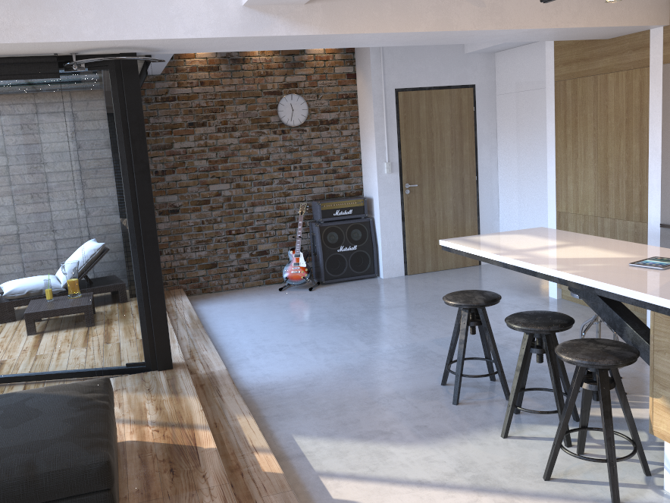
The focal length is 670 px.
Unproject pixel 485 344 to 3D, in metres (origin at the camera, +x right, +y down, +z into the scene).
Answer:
(0.96, 0.59, 4.32)

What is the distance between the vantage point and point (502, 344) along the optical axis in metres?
5.15

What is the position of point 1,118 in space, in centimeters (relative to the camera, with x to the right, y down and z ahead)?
(-210, -84, 420)

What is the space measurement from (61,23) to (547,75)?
13.9 feet

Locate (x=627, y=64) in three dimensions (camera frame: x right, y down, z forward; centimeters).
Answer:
(223, -142, 518)

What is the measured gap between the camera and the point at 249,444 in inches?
138

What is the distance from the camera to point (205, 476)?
2991mm

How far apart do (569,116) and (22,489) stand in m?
5.13

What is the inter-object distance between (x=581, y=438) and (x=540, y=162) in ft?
14.6

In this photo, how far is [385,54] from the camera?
741cm

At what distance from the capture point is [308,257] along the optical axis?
7.93 meters

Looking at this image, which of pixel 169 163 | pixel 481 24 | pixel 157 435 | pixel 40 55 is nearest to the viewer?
pixel 157 435

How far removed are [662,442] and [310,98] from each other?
17.7 ft

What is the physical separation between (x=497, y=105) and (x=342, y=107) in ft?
5.97

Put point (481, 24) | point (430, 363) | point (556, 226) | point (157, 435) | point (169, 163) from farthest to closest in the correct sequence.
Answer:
point (169, 163), point (556, 226), point (430, 363), point (481, 24), point (157, 435)

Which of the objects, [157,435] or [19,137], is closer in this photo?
[157,435]

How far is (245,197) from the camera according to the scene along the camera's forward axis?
7600 mm

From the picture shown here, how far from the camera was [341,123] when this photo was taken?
784 centimetres

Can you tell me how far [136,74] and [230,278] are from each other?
3783 millimetres

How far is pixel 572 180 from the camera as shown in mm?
5945

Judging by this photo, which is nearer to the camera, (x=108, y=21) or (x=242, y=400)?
(x=108, y=21)

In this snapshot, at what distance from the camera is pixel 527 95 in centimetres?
732

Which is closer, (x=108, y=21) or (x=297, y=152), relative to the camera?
(x=108, y=21)
